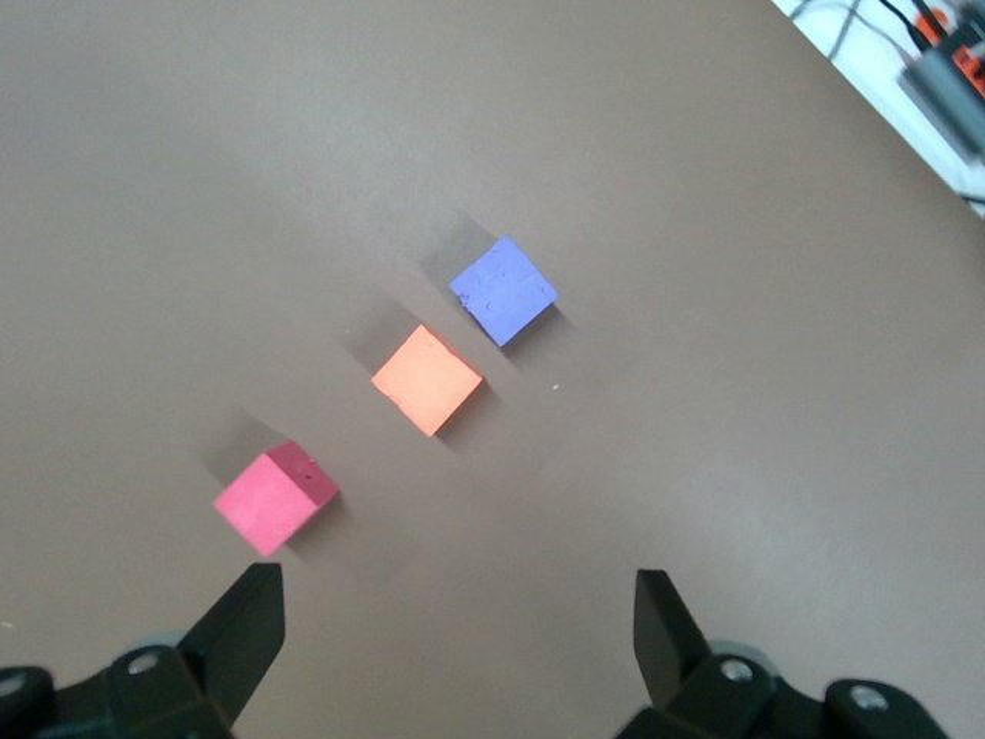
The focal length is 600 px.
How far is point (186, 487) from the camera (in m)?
0.521
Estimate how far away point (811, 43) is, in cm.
49.2
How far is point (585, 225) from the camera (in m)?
0.503
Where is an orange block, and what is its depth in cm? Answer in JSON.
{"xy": [425, 377], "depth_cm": 45.3}
